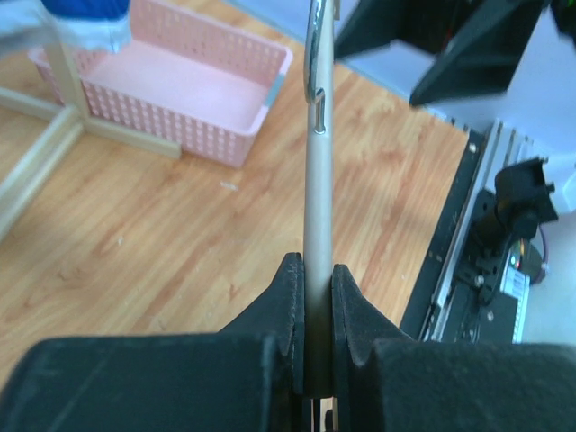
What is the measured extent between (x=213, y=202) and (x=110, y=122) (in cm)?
17.7

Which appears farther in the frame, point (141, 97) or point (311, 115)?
point (141, 97)

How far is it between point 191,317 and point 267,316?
0.384 meters

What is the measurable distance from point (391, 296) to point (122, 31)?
0.415 meters

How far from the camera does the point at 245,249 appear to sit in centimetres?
50.8

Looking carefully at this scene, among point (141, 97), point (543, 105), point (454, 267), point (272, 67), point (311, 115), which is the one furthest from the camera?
point (543, 105)

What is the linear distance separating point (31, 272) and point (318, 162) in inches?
16.89

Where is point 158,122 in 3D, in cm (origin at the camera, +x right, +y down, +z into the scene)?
(-16.8, -12.3, 53.0)

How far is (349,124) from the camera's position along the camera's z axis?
674 millimetres

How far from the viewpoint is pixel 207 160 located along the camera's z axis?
0.574 meters

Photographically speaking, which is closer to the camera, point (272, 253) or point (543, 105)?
point (272, 253)

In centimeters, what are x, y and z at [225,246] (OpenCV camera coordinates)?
(-7.8, 3.9, 50.6)

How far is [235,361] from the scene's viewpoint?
35 millimetres

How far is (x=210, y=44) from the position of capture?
648 millimetres

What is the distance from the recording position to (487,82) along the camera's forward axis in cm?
25.0

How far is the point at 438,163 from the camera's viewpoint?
0.665 m

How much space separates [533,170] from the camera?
48.1 cm

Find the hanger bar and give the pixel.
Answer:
(319, 180)
